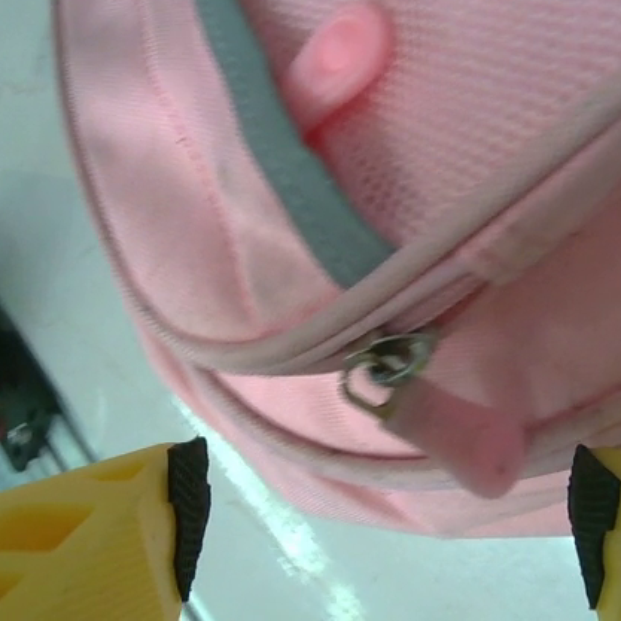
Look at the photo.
Figure out the distance from the fingertips to the bag near [594, 170].
Answer: 0.057 meters
